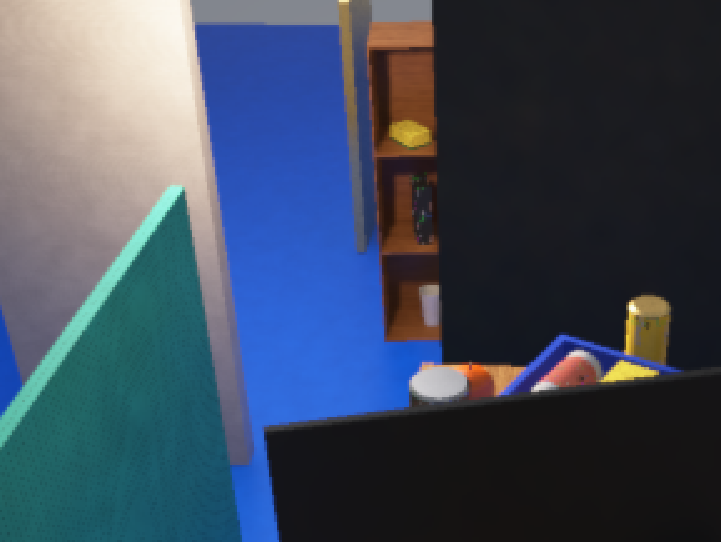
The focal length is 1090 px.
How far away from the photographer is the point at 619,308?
72.59 inches

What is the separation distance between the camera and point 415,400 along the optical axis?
1.286m

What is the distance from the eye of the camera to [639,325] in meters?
1.373

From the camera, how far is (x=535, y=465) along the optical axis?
718mm

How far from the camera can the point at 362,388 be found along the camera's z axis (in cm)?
287.8

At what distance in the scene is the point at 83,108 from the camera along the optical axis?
2.242 metres

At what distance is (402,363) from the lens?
116.99 inches

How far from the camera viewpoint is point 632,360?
137.7 cm
